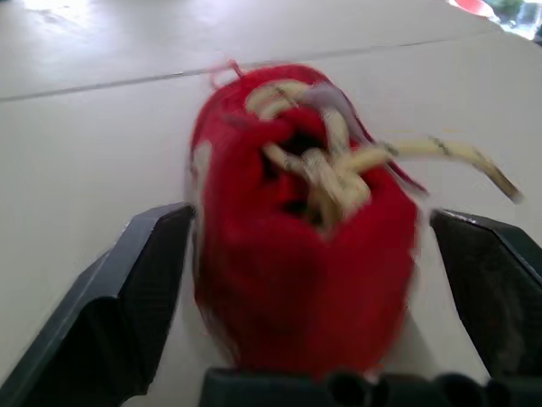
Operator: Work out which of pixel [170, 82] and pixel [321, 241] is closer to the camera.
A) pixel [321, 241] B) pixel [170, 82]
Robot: A
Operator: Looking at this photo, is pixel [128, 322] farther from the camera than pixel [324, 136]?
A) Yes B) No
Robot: B
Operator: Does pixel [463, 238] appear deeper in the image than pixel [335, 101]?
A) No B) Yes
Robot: A
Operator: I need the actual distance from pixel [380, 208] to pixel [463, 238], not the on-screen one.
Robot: 2.1 cm
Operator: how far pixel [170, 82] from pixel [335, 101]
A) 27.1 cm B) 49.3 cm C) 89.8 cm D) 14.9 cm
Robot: D
